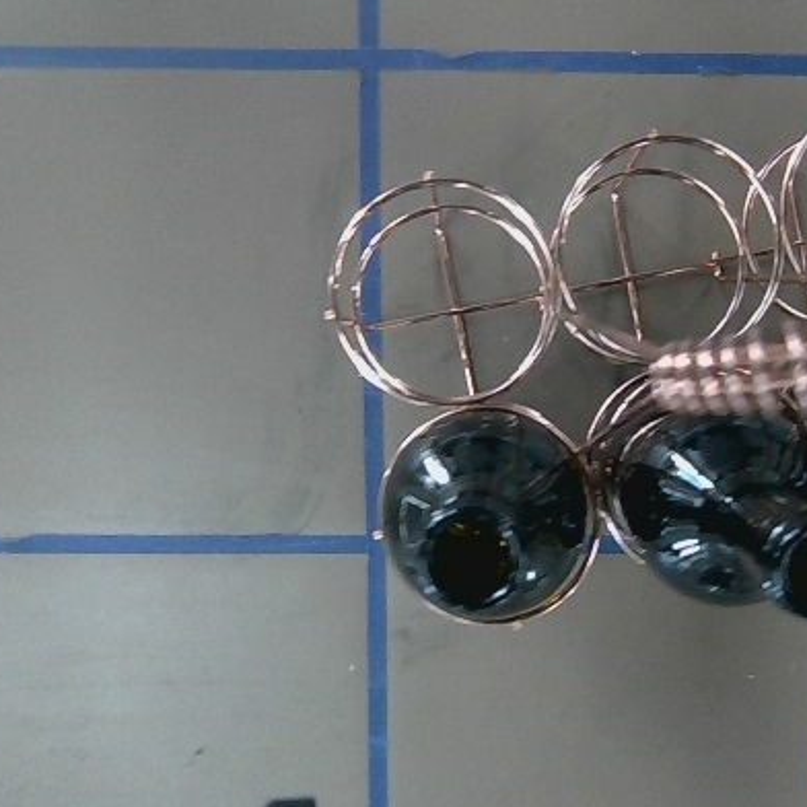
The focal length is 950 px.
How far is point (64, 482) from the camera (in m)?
0.475
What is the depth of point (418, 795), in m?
0.495
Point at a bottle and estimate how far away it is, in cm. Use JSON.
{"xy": [490, 513], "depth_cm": 22.6}
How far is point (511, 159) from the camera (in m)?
0.464
